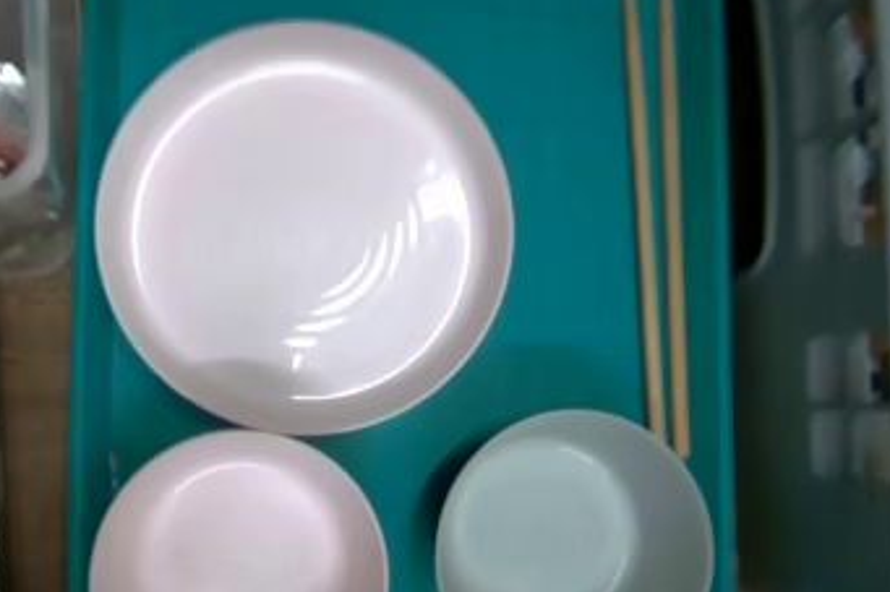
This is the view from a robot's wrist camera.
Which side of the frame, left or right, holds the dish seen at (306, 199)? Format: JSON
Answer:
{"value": "left"}
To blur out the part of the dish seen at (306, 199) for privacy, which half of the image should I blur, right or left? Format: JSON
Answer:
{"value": "left"}
